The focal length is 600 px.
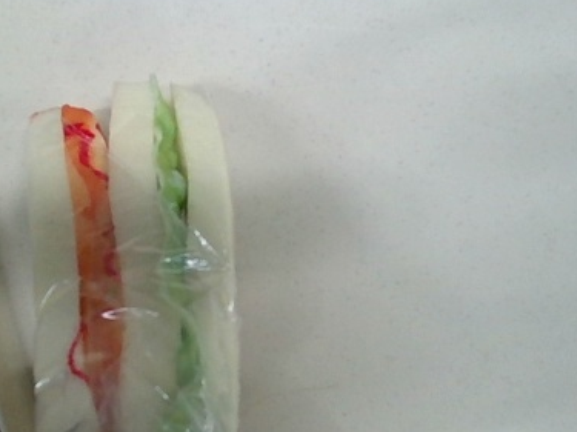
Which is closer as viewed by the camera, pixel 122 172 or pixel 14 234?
pixel 122 172

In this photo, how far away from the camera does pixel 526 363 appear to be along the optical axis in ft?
0.721

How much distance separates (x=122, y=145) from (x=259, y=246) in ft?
0.209

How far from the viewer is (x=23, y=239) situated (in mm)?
189

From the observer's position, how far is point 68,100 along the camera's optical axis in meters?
0.181

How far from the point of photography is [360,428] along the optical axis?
0.218 metres

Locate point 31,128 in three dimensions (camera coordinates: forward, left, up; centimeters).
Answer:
(15.8, 7.1, 2.4)

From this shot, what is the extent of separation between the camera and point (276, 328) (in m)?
0.206

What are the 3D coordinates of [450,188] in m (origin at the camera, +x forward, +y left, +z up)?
(0.203, -0.052, 0.009)

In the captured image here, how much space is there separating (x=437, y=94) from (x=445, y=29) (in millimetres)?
20

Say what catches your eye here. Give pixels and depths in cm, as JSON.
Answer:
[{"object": "tray", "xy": [465, 122], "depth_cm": 19.8}, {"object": "sandwich", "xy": [134, 305], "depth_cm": 13.3}]

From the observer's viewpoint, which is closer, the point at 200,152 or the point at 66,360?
the point at 66,360

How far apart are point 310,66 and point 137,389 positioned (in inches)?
4.47

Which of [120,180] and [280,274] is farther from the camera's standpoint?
[280,274]

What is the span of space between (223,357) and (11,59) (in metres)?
0.116

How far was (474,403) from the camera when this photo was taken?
221 mm

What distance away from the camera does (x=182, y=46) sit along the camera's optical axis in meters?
0.183

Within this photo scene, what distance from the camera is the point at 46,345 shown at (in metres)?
0.131
